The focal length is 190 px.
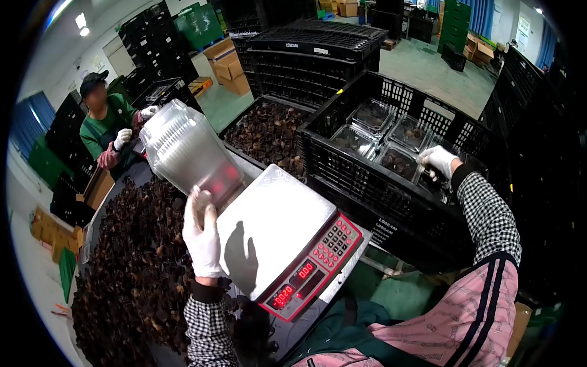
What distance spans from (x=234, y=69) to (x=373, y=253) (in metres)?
2.301

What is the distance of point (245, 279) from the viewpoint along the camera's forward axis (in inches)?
14.95

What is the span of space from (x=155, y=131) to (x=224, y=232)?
1.216ft

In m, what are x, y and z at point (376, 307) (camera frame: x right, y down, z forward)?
(0.215, 0.332, 0.398)

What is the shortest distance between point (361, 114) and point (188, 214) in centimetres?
60.0

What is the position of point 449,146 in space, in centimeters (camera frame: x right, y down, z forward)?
(55.4, -12.7, 50.9)

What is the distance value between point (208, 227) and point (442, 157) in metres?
0.519

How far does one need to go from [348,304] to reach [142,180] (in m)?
1.040

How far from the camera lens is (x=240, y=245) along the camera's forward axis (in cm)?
42.7

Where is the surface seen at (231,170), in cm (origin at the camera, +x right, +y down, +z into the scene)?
(-19.0, -3.9, 56.7)

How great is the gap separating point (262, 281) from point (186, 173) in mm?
336

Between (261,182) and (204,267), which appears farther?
(261,182)

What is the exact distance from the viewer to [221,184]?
0.567 metres

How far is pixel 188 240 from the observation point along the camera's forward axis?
0.288 meters

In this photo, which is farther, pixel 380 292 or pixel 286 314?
pixel 380 292

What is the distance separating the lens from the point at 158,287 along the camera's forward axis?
0.422m

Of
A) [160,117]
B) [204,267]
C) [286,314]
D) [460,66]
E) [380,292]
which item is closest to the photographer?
[204,267]

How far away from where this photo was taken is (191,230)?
28.6 centimetres

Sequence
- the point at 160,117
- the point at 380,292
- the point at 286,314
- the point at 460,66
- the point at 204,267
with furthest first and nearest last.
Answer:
the point at 460,66 > the point at 380,292 > the point at 160,117 > the point at 286,314 > the point at 204,267

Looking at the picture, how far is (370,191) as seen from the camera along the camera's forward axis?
45.5cm

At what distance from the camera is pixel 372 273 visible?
40.09 inches

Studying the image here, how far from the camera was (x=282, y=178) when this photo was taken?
19.71 inches
